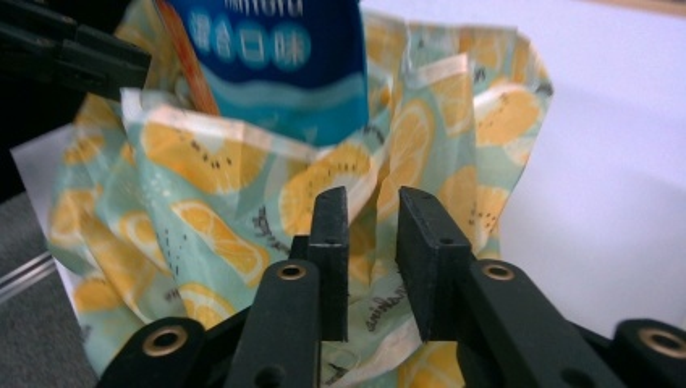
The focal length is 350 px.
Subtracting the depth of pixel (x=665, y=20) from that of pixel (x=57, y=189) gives -12 centimetres.
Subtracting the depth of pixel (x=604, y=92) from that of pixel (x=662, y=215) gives -7 centimetres.
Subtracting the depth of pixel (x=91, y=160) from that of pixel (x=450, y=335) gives -12 centimetres.
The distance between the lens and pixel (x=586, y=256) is 17 centimetres.
